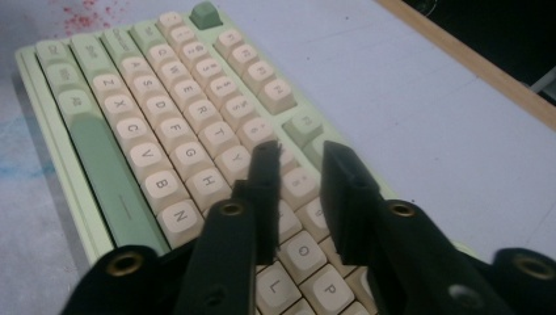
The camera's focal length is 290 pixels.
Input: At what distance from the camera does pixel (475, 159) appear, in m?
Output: It's 0.231 meters away.
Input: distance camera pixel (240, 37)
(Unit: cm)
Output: It's 19.6 centimeters away.
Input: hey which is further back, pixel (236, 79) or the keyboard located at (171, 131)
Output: Pixel (236, 79), by depth.
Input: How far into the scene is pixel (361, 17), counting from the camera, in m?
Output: The camera is 0.335 meters from pixel (361, 17).
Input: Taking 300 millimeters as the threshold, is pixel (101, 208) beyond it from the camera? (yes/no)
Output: No.
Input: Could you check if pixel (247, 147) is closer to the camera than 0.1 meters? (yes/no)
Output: No.
